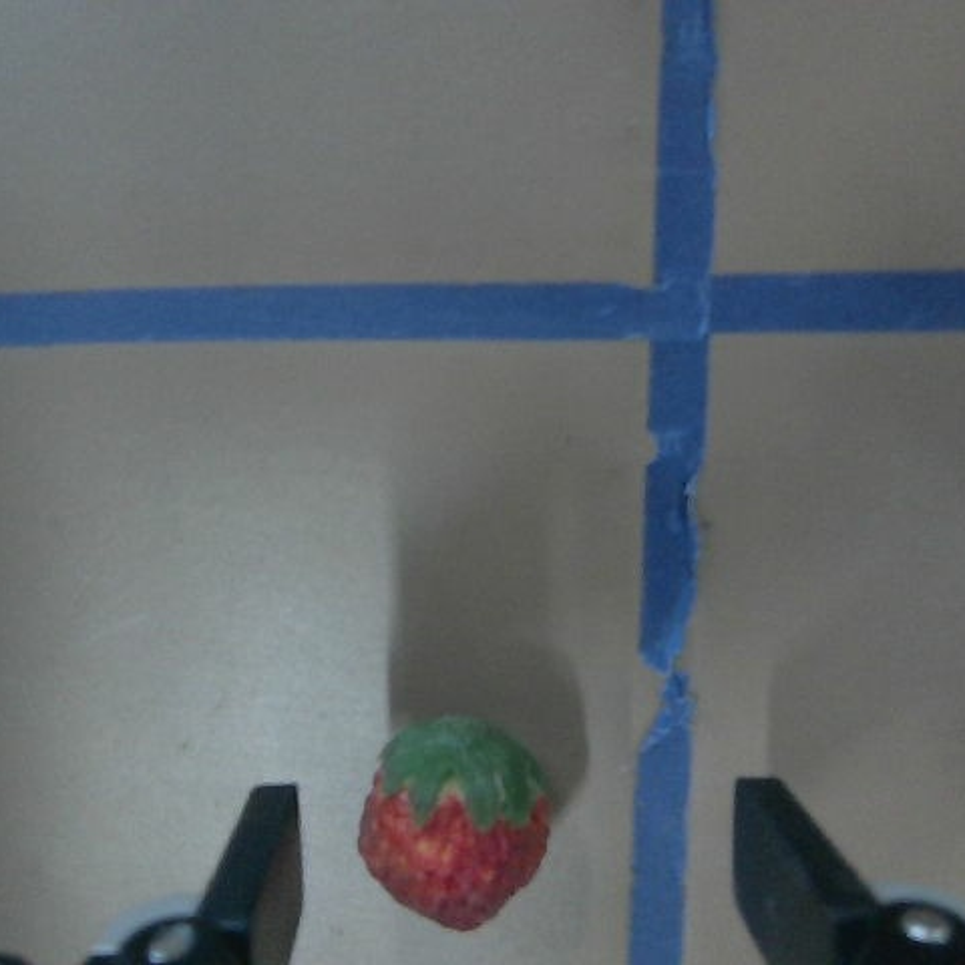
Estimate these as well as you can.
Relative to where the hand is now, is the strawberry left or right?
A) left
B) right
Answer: A)
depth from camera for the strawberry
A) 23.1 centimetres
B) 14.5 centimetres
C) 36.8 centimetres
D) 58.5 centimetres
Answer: B)
